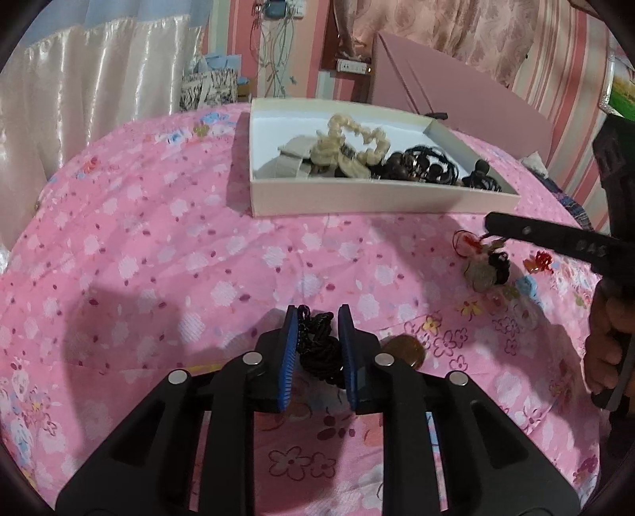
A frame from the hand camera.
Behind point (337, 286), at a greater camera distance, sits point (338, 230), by 0.035 m.
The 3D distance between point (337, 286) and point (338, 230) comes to 0.053 m.
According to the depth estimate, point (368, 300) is 0.152 m from the camera.
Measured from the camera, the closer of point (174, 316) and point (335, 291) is point (174, 316).
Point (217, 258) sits 0.157 m from the camera.
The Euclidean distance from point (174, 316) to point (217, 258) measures 0.050 m.
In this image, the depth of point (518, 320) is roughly 0.150 m.
